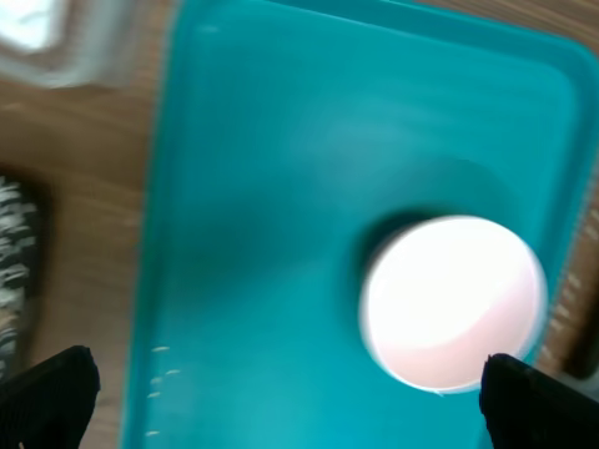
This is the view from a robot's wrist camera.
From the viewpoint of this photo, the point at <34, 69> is 256 millimetres away.
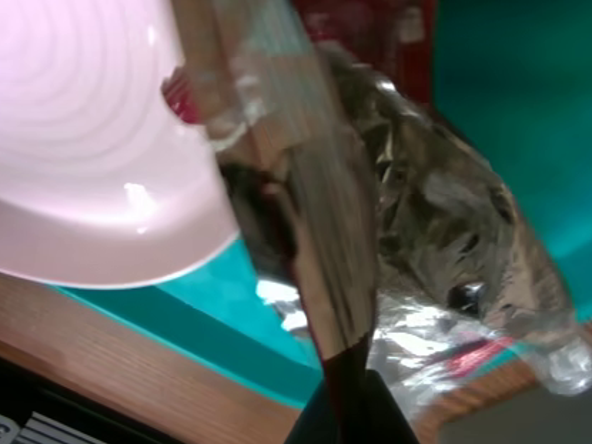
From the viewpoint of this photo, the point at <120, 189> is 165 millimetres away.
